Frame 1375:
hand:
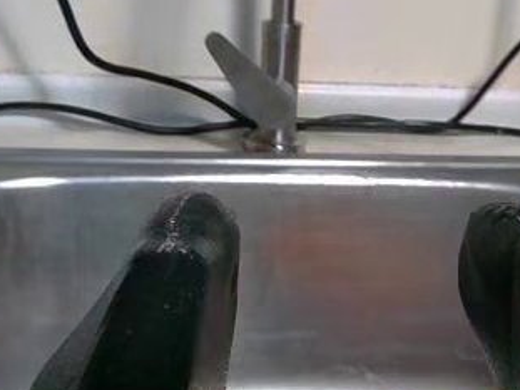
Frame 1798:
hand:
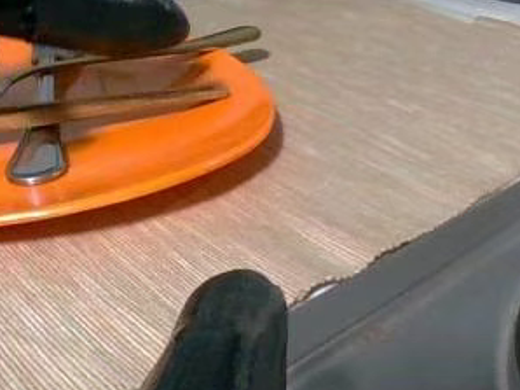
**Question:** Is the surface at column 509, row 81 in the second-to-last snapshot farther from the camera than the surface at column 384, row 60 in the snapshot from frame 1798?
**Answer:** Yes

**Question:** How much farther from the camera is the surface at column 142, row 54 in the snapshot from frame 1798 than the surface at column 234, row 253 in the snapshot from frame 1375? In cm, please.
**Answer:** 21.7 cm

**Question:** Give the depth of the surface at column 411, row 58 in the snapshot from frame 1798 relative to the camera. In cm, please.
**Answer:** About 40.4 cm

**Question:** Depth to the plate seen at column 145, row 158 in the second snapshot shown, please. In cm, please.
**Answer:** About 27.7 cm

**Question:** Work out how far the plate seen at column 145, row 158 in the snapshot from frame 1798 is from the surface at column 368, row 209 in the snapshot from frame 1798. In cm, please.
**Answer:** About 8.9 cm

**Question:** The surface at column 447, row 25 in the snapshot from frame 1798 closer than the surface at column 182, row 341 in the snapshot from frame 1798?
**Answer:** No

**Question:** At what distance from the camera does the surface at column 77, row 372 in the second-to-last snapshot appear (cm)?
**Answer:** About 6.4 cm

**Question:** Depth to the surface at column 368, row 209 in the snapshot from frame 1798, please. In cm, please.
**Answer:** About 25.5 cm

